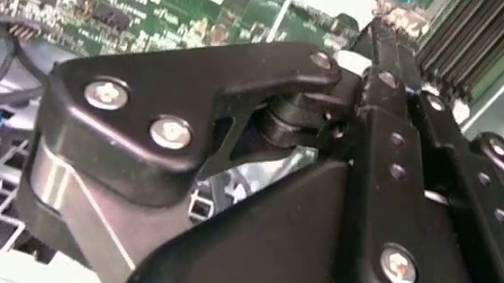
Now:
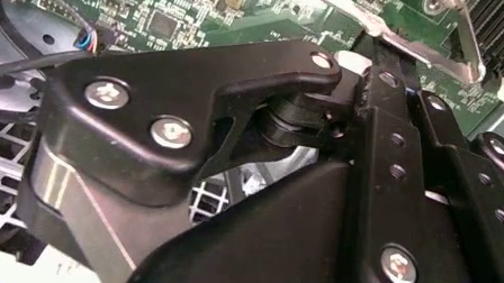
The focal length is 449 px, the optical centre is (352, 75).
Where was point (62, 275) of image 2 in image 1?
[73, 272]
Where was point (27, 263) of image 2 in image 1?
[44, 262]
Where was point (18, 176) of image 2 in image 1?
hidden
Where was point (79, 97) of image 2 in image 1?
on the gripper
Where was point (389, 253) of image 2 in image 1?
on the gripper
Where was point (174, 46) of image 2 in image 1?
hidden
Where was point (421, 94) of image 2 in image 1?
on the gripper
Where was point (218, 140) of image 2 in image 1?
on the gripper
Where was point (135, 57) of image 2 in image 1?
on the gripper
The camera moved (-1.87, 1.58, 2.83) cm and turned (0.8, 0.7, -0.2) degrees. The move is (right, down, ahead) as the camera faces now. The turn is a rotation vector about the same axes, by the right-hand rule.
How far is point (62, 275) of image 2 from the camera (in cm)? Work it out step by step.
In image 1: (73, 272)
Lens distortion: small
With the camera's turn undone = (73, 272) rotated by (-0.8, -0.7, 0.2) degrees = (63, 280)
Disparity in y = 280 - 275 = 5 px, too small to triangulate
Depth: about 18.3 cm
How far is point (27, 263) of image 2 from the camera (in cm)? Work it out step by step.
In image 1: (44, 262)
Lens distortion: too large to triangulate
Depth: about 18.0 cm
